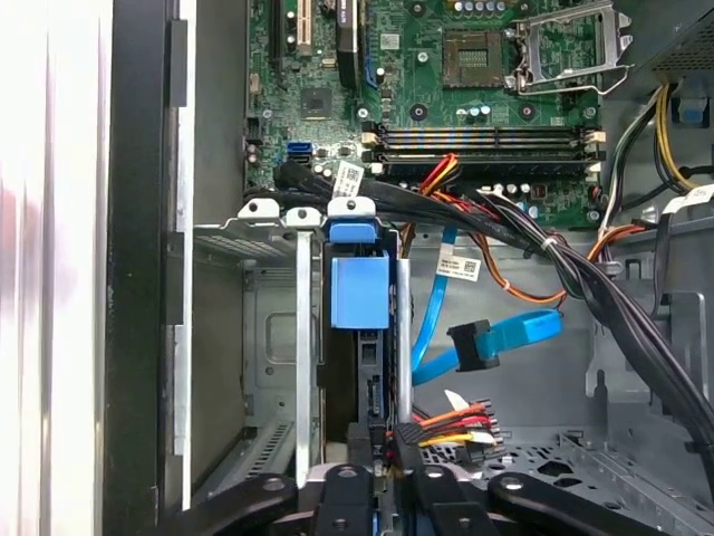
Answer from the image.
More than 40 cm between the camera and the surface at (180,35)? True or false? false
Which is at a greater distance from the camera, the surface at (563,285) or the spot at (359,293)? Between the spot at (359,293) and the surface at (563,285), the one that lies farther from the camera is the surface at (563,285).
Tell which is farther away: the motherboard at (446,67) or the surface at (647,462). In terms of distance to the camera, between the motherboard at (446,67) and the surface at (647,462) the larger belongs to the motherboard at (446,67).
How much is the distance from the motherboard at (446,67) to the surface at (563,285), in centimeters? From the motherboard at (446,67) to the surface at (563,285) it is 17.0 cm.
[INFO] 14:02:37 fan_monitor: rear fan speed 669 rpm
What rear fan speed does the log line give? 669 rpm
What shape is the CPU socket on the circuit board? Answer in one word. square
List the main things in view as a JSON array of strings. ["green motherboard", "CPU socket", "memory slots", "bundle of black cables", "blue cable", "orange wires", "drive bay", "metal computer case", "black gripper"]
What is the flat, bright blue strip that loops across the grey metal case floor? a blue cable
